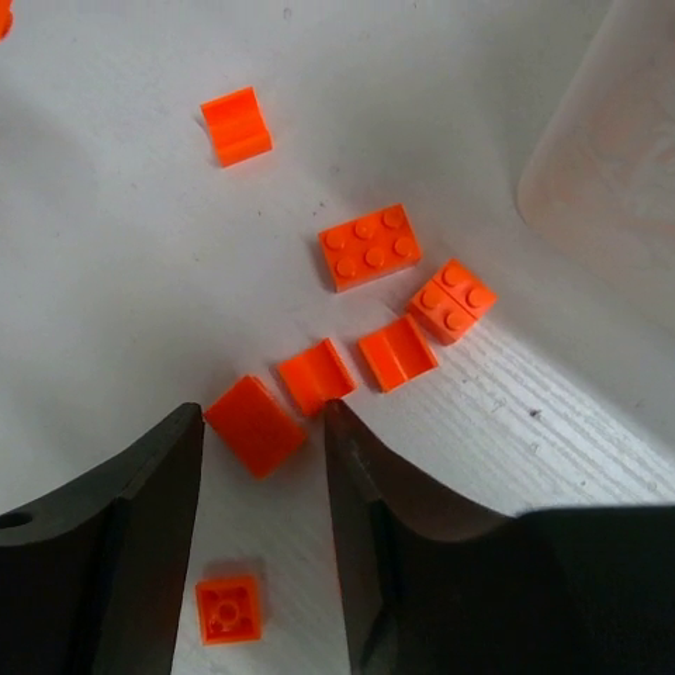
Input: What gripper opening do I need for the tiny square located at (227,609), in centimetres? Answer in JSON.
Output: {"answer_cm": 1.7}
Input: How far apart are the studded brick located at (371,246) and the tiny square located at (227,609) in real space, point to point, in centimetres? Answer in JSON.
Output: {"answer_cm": 10.4}
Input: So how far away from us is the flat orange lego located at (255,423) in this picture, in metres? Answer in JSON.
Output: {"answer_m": 0.148}
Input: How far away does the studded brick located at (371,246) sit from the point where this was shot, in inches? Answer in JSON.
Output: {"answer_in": 5.7}
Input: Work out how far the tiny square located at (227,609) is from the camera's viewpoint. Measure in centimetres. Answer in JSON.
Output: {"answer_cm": 14.7}
